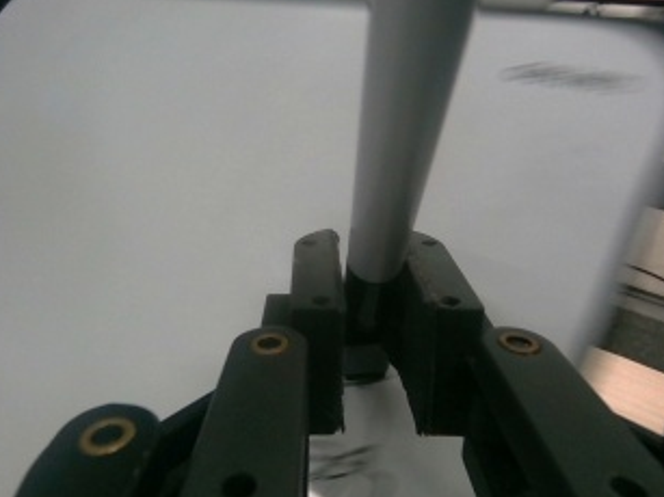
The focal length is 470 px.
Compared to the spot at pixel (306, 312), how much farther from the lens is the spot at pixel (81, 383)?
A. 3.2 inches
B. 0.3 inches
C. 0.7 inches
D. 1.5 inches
A
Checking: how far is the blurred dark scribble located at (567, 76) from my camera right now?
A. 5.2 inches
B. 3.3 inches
A
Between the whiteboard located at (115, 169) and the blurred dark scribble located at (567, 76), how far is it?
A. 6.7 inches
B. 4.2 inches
A
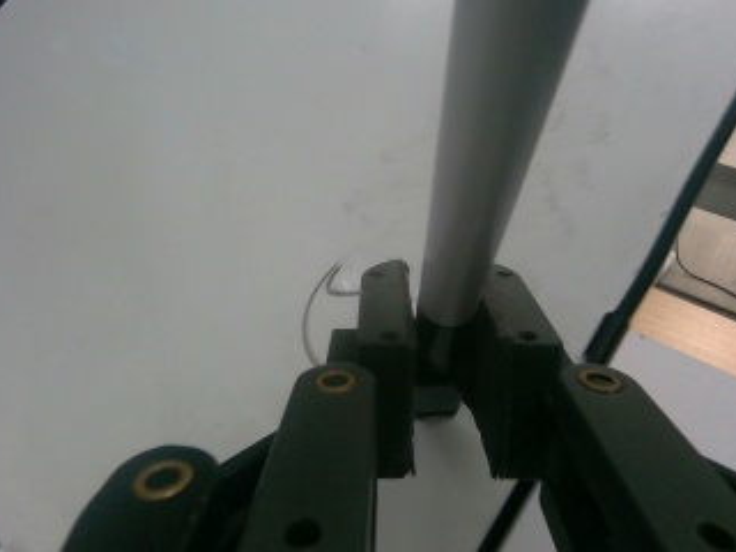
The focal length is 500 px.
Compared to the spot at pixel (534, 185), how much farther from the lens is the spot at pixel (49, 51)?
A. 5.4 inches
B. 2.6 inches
A
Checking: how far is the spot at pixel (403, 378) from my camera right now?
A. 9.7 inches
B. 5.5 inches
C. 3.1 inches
C
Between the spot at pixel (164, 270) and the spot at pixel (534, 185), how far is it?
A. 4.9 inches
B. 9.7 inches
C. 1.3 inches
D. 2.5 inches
A
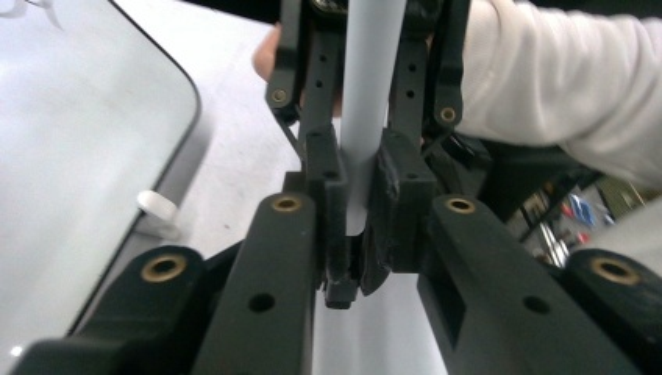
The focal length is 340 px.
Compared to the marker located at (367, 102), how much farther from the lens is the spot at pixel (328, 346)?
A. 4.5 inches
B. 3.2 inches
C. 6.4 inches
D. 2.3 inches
A
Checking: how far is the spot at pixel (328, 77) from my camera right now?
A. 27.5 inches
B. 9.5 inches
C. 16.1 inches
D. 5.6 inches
D
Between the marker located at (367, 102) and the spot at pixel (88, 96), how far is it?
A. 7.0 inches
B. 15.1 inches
A
